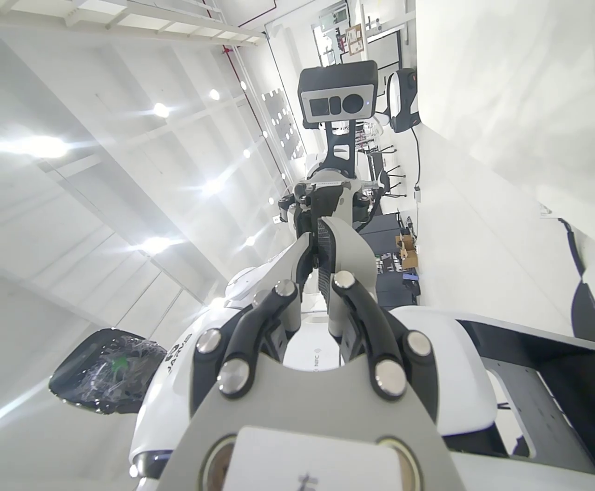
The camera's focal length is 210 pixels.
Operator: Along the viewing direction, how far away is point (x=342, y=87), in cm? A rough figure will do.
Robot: 17 centimetres.
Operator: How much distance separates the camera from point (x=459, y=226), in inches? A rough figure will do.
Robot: 85 inches.
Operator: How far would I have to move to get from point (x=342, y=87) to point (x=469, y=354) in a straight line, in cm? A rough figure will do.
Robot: 38 centimetres.
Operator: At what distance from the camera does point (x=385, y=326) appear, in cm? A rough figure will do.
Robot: 7 centimetres.
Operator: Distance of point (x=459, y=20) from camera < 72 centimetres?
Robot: Yes.
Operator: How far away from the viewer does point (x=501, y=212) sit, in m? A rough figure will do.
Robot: 1.42 metres.
